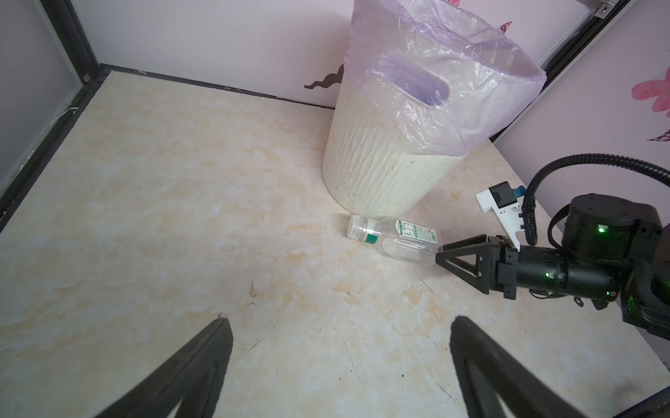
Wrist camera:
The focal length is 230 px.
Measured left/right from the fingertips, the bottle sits 11.5 centimeters right.
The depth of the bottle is 39.9 centimeters.
